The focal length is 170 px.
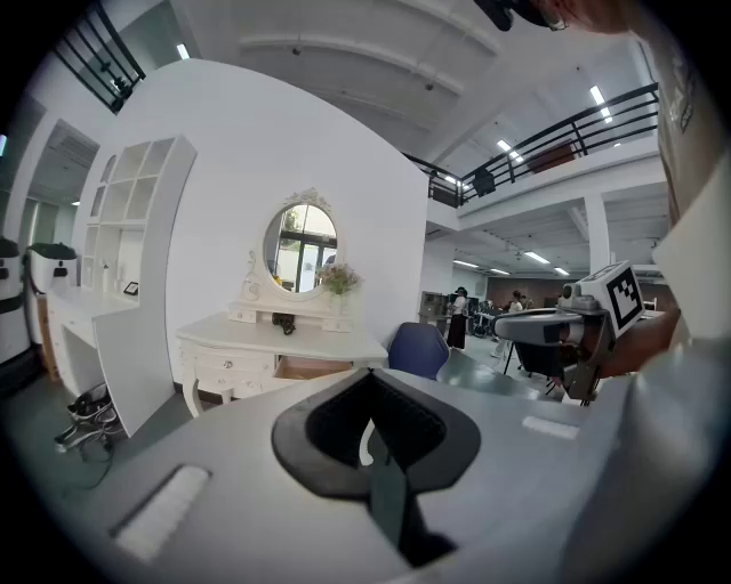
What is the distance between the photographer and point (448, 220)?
3089 mm

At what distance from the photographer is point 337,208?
3.443ft

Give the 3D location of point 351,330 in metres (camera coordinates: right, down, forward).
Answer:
(-0.107, 0.243, 1.000)

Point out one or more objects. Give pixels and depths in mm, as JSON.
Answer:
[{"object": "dressing table", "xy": [270, 342], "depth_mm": 658}]

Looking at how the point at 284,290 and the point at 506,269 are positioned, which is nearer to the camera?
the point at 284,290

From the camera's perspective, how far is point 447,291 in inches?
171.97

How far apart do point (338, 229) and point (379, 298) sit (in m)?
0.54

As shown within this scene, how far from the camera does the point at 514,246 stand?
3785 mm

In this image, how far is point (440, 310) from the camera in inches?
166.74

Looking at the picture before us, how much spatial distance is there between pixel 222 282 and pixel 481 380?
3.12 meters

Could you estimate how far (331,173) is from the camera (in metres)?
1.02

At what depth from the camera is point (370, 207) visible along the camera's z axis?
112.2 cm

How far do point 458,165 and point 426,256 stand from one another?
232.3 cm

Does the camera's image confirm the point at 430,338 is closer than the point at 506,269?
Yes

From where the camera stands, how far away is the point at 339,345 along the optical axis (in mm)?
779

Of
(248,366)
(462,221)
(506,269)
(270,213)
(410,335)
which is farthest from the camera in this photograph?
(506,269)

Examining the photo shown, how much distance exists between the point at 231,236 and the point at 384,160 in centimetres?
120.2

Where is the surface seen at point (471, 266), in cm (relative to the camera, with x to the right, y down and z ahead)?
(306.7, -69.4, 474.1)
